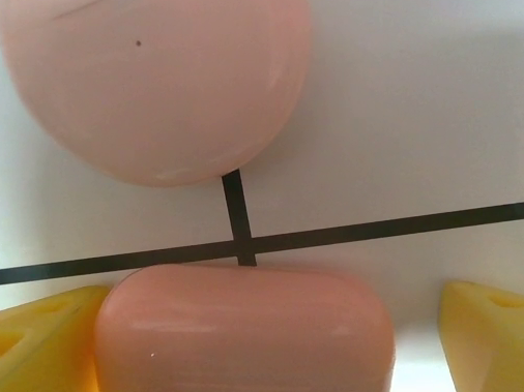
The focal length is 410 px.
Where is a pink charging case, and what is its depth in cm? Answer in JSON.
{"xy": [185, 331], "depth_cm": 7.5}
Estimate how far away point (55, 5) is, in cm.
6.1
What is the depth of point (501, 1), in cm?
7.5
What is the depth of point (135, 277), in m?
0.083
